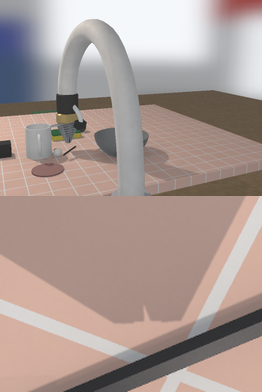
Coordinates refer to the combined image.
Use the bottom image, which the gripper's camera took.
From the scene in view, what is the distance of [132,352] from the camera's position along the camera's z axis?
9.8 cm

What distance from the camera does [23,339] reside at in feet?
0.323

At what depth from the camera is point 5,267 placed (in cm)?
9.3

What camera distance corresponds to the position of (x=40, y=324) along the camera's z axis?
9.7 cm

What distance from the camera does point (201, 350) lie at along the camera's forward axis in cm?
9.2

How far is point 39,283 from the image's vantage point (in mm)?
94

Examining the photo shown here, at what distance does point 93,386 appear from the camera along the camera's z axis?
0.319 ft
